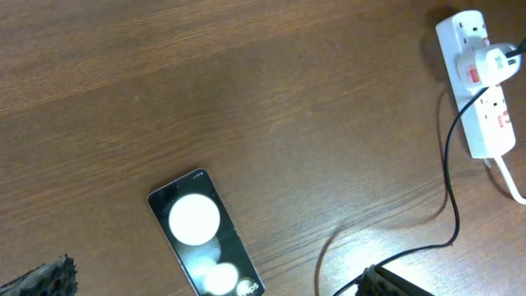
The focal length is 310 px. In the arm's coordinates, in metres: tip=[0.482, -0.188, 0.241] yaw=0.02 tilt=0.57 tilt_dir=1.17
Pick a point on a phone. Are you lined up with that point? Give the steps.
Phone: at (186, 203)
Going straight down, the gripper lands at: (164, 215)
Error right in the image ≈ 0.023 m
Error up in the image ≈ 0.014 m
Image right, in the arm's axes = (cos(yaw), sin(yaw)) = (cos(0.02), sin(0.02)) = (1.000, 0.020)
Image up, in the arm's axes = (-sin(yaw), cos(yaw)) = (-0.020, 1.000)
Move = error right · image right + error up · image up = 0.023 · (1.000, 0.020) + 0.014 · (-0.020, 1.000) = (0.023, 0.014) m
Target = tip + move = (0.482, -0.188) + (0.023, 0.014) = (0.505, -0.174) m
Distance to move = √(0.023² + 0.014²) = 0.027 m
Lined up (within 0.02 m)? 0.027 ≥ 0.02, so no
